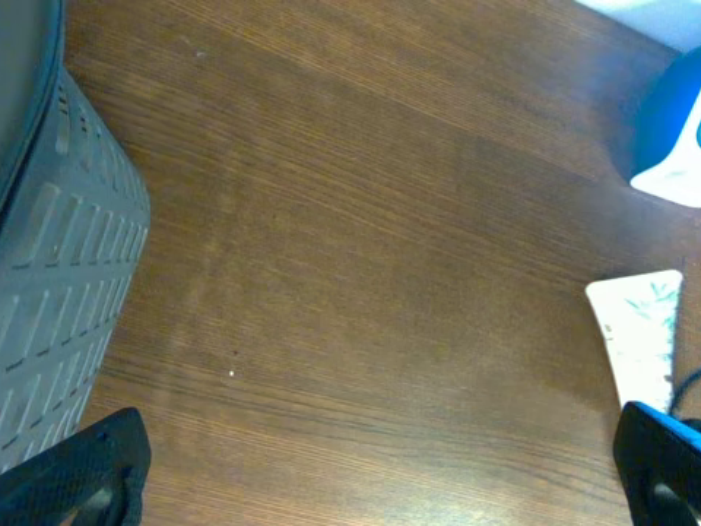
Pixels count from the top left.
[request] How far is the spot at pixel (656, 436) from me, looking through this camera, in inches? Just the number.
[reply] 3.0
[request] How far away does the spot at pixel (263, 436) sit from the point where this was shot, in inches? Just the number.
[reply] 14.6
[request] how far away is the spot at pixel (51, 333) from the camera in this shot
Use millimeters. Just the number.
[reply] 197
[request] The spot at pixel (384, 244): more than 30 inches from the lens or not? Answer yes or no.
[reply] no
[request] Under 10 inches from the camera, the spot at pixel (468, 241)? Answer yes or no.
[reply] no
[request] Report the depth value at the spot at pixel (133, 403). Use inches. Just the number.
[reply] 14.1
